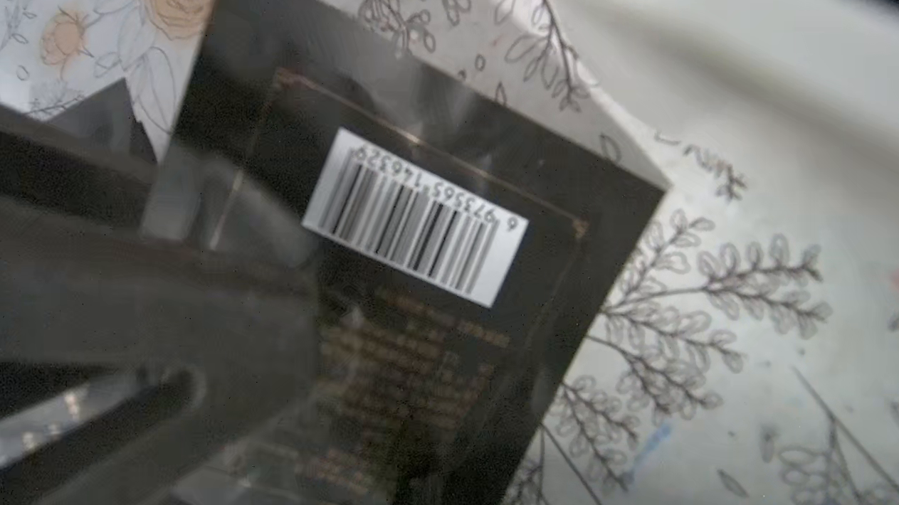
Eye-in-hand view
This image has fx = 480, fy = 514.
Tell me the actual length of the white barcode at 381,206. [cm] No need to be exact. Answer: In the real world, the longest dimension of the white barcode at 381,206 is about 3cm.
What's the distance to the white barcode at 381,206 from the camera position (cm)? No need to be exact. Answer: The camera's distance to the white barcode at 381,206 comes out to 8cm.
Test: the white barcode at 381,206 width greater than 3cm? Yes or no? Answer: no
